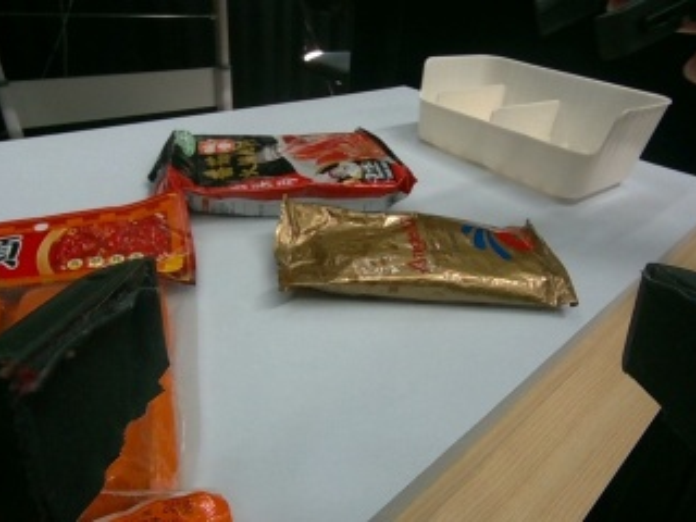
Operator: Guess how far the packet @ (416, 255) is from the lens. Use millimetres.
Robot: Around 298mm
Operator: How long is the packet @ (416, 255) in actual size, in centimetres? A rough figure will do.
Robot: Around 19cm
